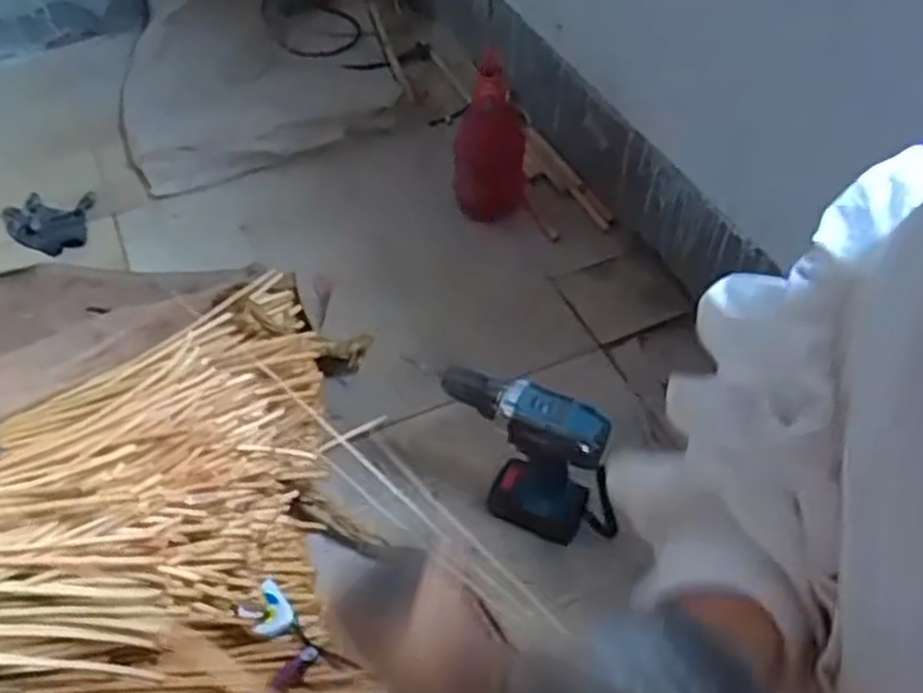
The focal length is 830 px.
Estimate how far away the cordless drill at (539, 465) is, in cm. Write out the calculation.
Edges: (442, 372), (614, 536)
Real span ≈ 27.2 cm
Apparent span = sqrt((614 - 442)^2 + (536 - 372)^2) = 238 px
Distance from the camera = focal length * real span / apparent span = 830 * 27.2 / 238 = 94.9 cm
